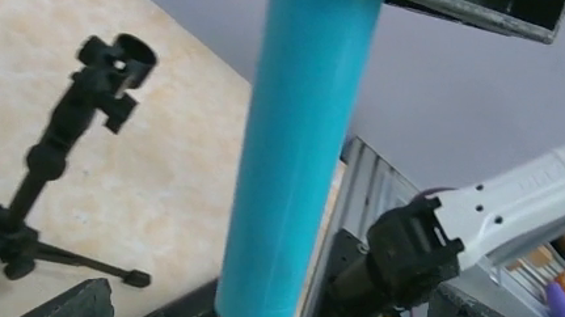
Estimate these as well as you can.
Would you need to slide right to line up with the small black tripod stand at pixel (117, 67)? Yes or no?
No.

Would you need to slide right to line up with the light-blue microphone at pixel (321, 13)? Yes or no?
Yes.

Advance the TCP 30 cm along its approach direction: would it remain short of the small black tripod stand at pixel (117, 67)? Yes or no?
No.

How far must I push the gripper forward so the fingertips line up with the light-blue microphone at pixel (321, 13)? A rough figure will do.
Approx. 0.06 m.

